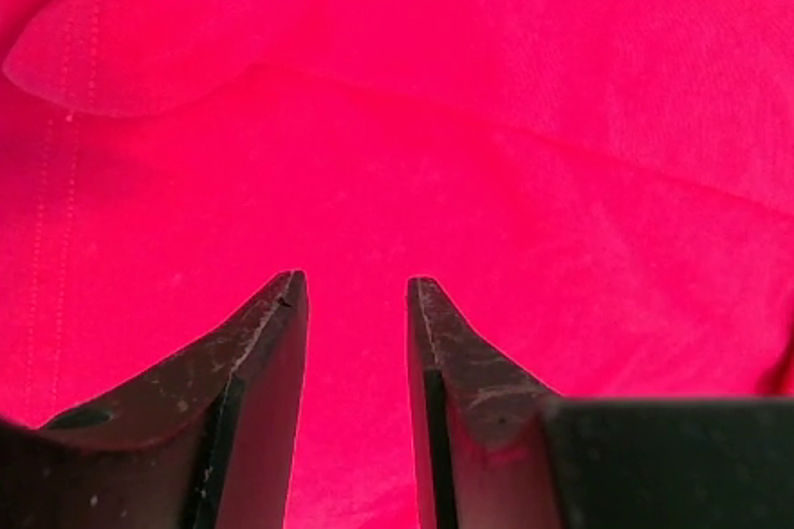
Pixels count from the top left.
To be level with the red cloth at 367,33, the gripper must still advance 9 centimeters.
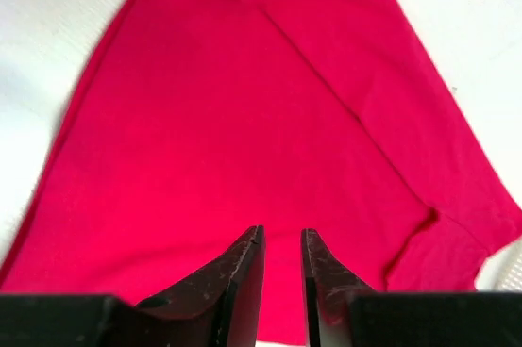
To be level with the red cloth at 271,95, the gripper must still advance 17 centimeters.
